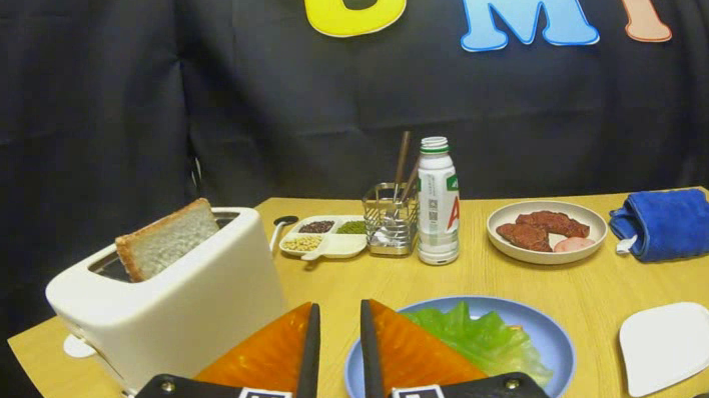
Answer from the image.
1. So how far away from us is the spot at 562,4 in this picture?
516 millimetres
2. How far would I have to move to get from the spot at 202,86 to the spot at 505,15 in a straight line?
860 millimetres
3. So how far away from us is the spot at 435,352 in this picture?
101 millimetres
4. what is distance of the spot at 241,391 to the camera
70 millimetres
